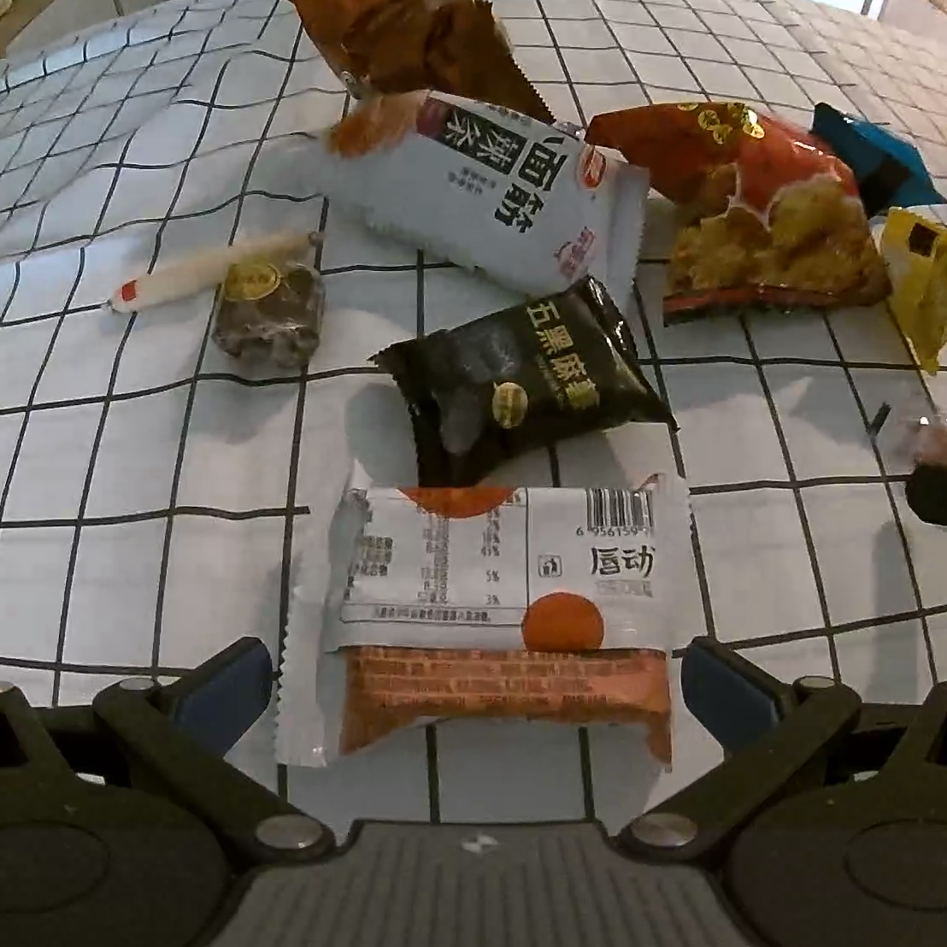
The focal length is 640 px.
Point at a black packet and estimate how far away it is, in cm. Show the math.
Pixel: (534, 373)
Edge pixels: (413, 427), (635, 348)
Size in pixels = sqrt((635 - 413)**2 + (427 - 348)**2) = 236 px
True size ~ 6.8 cm
Distance from the camera = focal length * true size / size in pixels = 640 * 6.8 / 236 = 18.4 cm
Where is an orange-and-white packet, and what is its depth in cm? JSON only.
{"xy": [430, 601], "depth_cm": 14.1}
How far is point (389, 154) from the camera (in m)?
0.202
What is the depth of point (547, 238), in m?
0.199
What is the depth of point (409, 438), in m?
0.192
